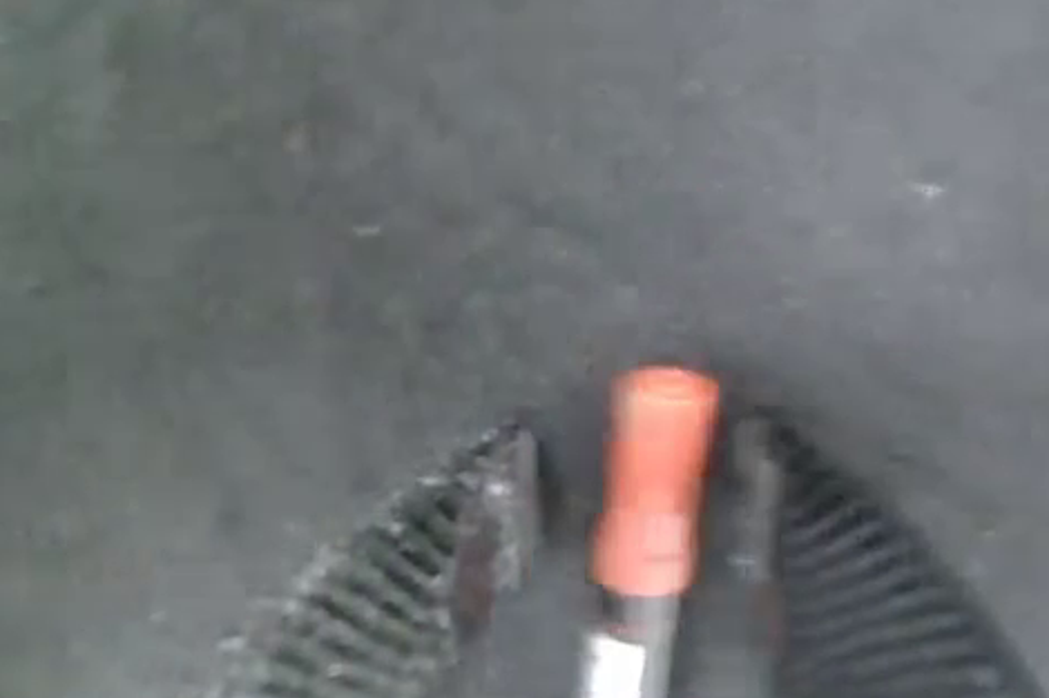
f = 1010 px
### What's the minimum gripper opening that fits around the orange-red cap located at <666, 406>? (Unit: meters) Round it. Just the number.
0.01

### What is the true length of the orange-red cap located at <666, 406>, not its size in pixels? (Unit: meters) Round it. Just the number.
0.03

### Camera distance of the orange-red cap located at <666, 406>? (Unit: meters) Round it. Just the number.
0.11

